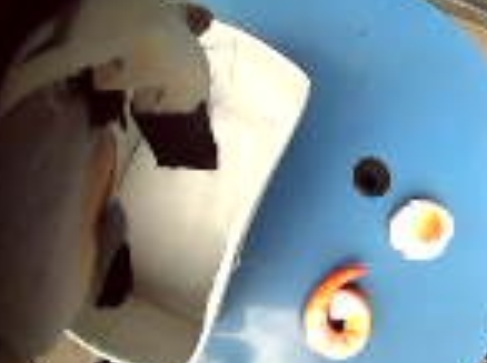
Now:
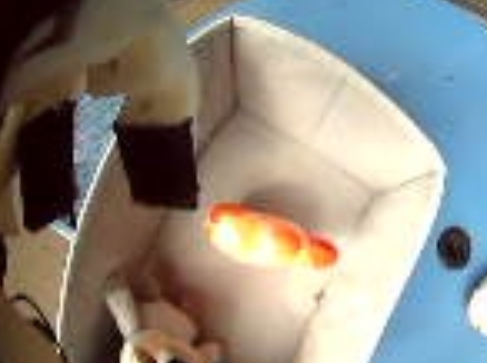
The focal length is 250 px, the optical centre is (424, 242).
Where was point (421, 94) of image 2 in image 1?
[334, 49]
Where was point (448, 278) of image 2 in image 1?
[367, 204]
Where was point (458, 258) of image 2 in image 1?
[377, 186]
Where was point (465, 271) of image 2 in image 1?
[384, 198]
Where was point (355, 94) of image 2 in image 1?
[245, 47]
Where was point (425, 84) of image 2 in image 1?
[338, 40]
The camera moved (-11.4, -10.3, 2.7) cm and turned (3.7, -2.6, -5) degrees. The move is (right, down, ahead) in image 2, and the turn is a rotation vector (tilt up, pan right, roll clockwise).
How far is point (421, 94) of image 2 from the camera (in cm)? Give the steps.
Same point in image 1: (334, 49)
Lens distortion: too large to triangulate
Depth by eye ≈ 37.9 cm
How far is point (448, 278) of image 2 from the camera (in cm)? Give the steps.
Same point in image 1: (367, 204)
Lens distortion: small
Corrected for the turn = (367, 204) rotated by (-3.7, 2.6, 5) degrees = (382, 216)
Parallax in x = 382 − 448 = -66 px
Pixels from centre = 382 − 424 = -42 px
Depth = (focal length × move right − pixels from centre × move ahead) ÷ parallax = (250 × (-11.4) − (-42) × 2.7) ÷ (-66) = (-2850 − (-113.4)) ÷ (-66) = -2736.6 ÷ (-66) = 41.5 cm
